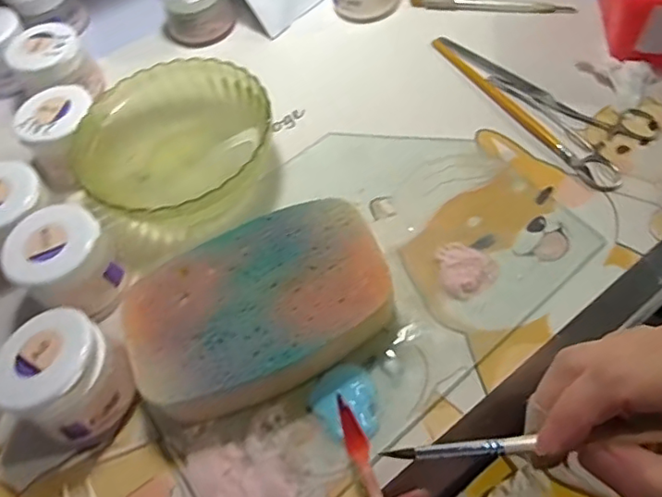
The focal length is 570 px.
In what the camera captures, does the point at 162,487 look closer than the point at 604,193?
Yes

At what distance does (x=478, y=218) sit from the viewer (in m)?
0.350

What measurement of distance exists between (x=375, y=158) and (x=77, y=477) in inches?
9.68

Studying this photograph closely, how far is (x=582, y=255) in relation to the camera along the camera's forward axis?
329 millimetres

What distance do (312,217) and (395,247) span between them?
57 mm

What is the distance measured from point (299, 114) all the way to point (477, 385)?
229 mm

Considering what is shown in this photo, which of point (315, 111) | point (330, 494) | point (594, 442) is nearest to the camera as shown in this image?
point (594, 442)

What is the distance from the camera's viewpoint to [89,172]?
0.377 metres

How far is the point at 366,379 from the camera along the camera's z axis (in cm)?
31.4

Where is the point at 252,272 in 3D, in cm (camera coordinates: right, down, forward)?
(-4.0, 1.1, 31.7)

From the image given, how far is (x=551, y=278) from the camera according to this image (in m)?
0.325

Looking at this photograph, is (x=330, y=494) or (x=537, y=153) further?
(x=537, y=153)

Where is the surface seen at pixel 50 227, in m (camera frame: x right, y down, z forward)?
(-0.155, -0.014, 0.336)

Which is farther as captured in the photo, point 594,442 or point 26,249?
point 26,249

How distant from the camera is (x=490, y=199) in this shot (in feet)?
1.171

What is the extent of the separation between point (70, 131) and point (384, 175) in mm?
201

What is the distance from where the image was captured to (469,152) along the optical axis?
1.231ft

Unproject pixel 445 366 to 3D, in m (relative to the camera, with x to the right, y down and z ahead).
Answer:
(0.063, 0.062, 0.312)

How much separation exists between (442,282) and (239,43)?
27.4 centimetres

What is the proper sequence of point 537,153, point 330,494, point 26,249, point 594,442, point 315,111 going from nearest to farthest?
point 594,442 → point 330,494 → point 26,249 → point 537,153 → point 315,111

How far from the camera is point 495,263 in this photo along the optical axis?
0.335 m

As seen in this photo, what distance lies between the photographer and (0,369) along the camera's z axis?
0.295 metres

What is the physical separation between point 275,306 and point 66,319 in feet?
0.332
